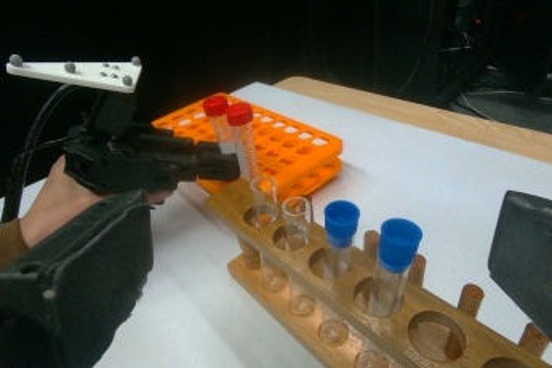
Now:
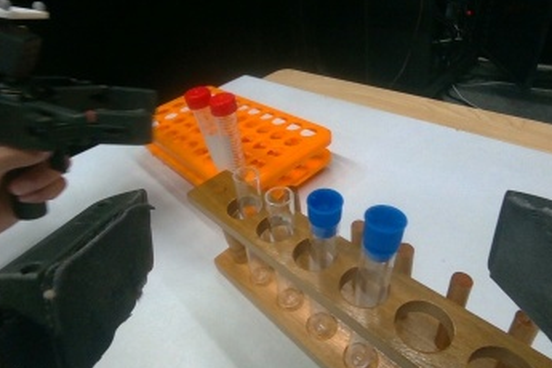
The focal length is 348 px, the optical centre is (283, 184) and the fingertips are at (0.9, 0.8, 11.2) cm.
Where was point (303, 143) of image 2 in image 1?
[315, 152]
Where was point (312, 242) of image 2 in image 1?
[328, 251]
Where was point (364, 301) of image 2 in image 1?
[376, 310]
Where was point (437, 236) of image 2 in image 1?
[448, 247]
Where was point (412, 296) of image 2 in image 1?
[424, 306]
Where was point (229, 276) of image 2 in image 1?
[242, 281]
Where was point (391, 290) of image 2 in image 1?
[404, 300]
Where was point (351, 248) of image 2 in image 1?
[365, 258]
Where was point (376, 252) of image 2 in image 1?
[391, 263]
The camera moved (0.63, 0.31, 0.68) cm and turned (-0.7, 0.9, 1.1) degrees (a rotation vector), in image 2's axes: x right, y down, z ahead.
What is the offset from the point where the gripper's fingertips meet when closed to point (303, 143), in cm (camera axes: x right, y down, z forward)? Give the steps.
In image 1: (315, 152)
Lens distortion: small
With the camera's turn undone = (315, 152) rotated by (0.7, -0.9, -1.1) degrees = (309, 147)
Parallax in x = 309 - 303 = 6 px, too small to triangulate
Depth: about 33.5 cm
Right of the camera = (x - centre x) * depth / focal length = (303 - 283) * 33.5 / 348 = 1.9 cm
Down from the camera = (y - centre y) * depth / focal length = (143 - 184) * 33.5 / 348 = -3.9 cm
Offset = (right, down, depth) - fingertips = (1.9, -3.9, 33.5) - (0.9, 0.8, 11.2) = (1.0, -4.7, 22.3) cm
Between the fingers? no
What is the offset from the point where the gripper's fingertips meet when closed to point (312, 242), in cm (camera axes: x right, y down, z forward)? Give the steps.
In image 1: (328, 251)
Lens distortion: small
With the camera's turn undone = (328, 251) rotated by (0.7, -0.9, -1.1) degrees = (324, 246)
Parallax in x = 324 - 312 = 12 px
Pixels from centre = 324 - 283 = 41 px
Depth = (focal length * move right - pixels from centre * move ahead) / parallax = (348 * 0.63 - 41 * 0.68) / 12 = (219.24 - 27.88) / 12 = 191.36 / 12 = 15.9 cm
Right of the camera = (x - centre x) * depth / focal length = (312 - 283) * 15.9 / 348 = 1.3 cm
Down from the camera = (y - centre y) * depth / focal length = (242 - 184) * 15.9 / 348 = 2.6 cm
Offset = (right, down, depth) - fingertips = (1.3, 2.6, 15.9) - (0.9, 0.8, 11.2) = (0.4, 1.8, 4.7) cm
Between the fingers? no
